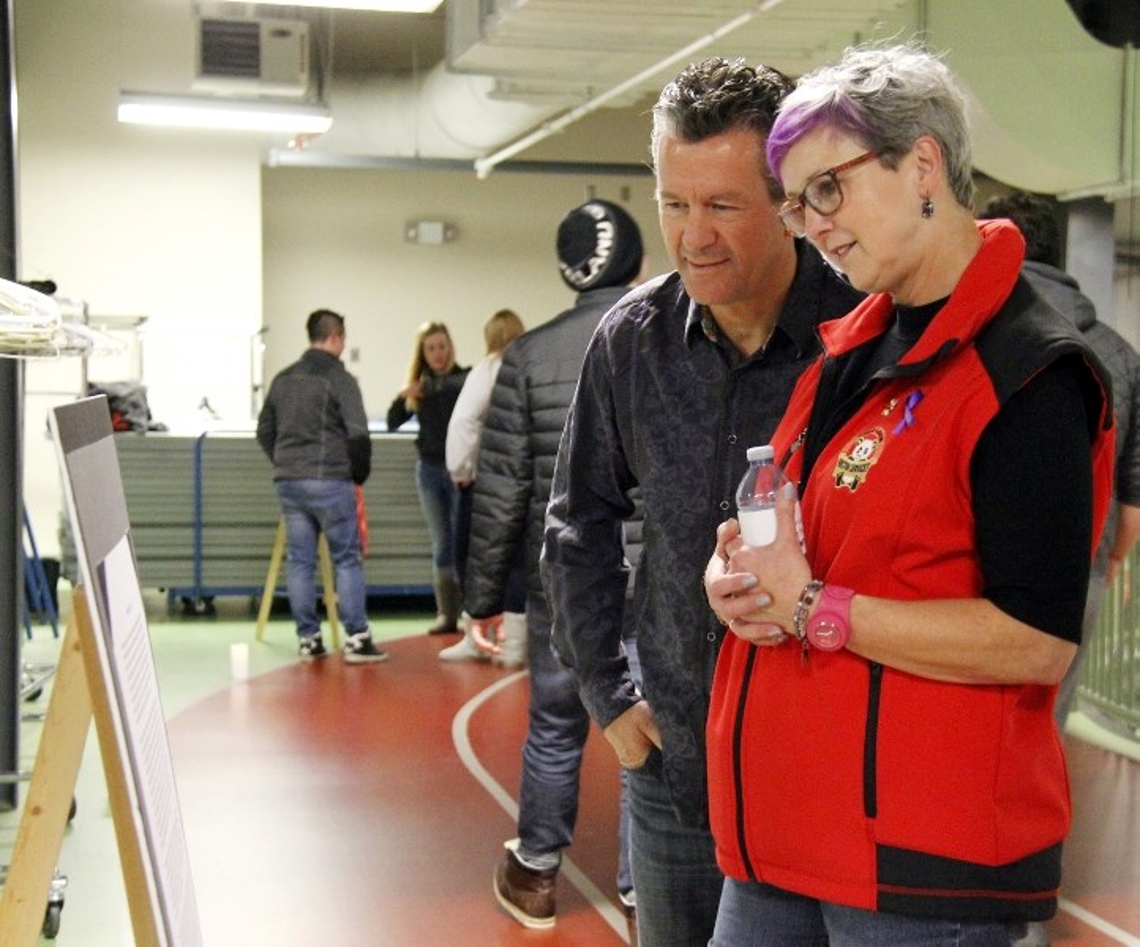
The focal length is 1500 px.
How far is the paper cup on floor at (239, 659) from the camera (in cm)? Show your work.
Endpoints: (238, 642), (240, 681)
Real span ~ 19.2 cm
Span in pixels = sqrt((240 - 238)**2 + (681 - 642)**2) = 39 px
Distance = focal length * real span / span in pixels = 1500 * 19.2 / 39 = 738.5 cm
